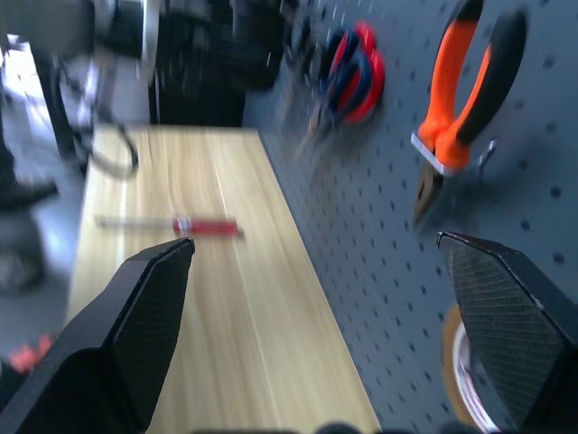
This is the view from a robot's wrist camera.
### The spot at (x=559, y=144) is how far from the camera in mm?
180 mm.

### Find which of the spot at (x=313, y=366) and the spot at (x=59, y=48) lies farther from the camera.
The spot at (x=313, y=366).

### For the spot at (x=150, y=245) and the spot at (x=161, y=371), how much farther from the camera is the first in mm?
366 mm.

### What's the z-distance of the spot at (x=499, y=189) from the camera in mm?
211 mm.

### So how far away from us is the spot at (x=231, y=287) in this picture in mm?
425 mm.

